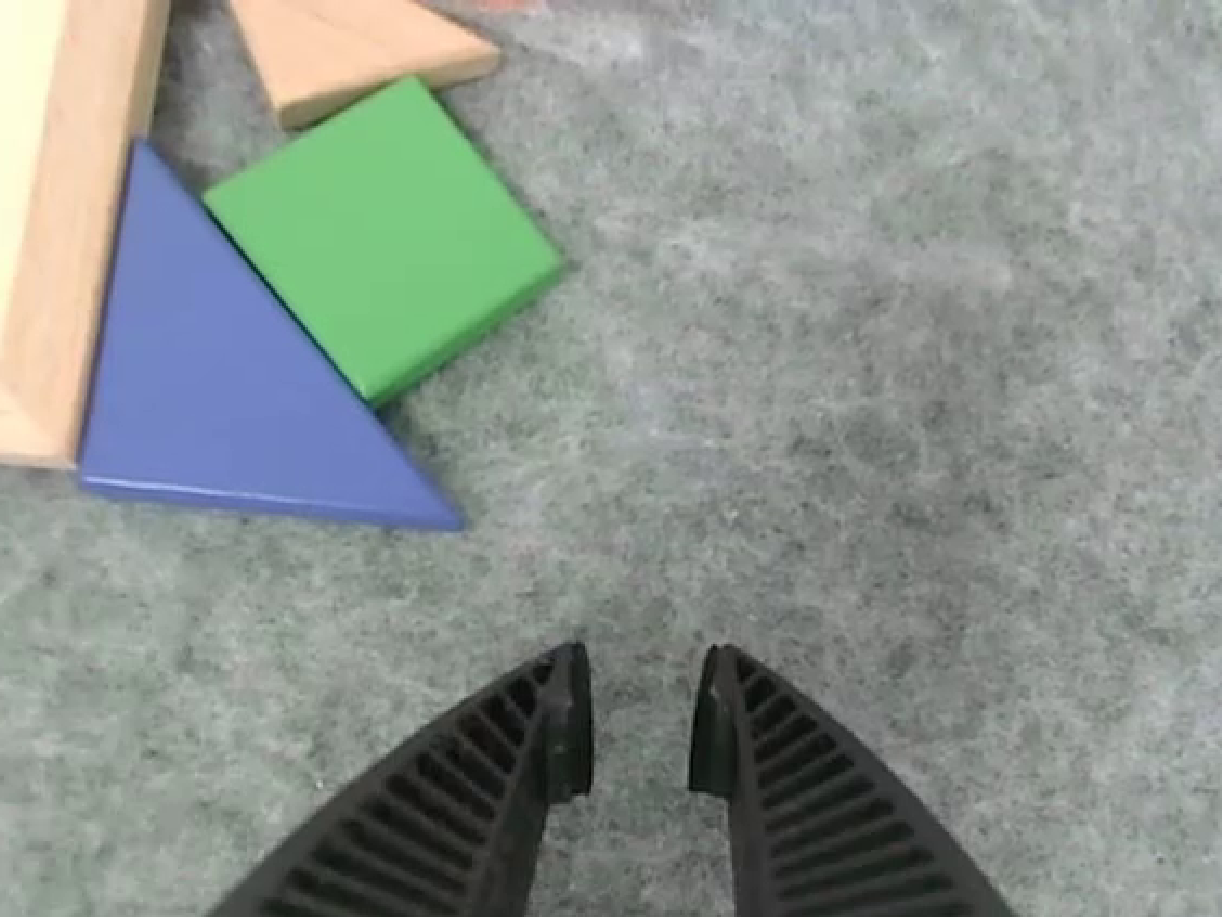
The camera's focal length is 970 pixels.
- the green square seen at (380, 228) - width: 1.4 inches.
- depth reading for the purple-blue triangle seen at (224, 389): 5.0 inches.
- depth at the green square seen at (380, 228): 5.4 inches.
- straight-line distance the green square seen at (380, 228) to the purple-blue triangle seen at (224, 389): 1.2 inches.
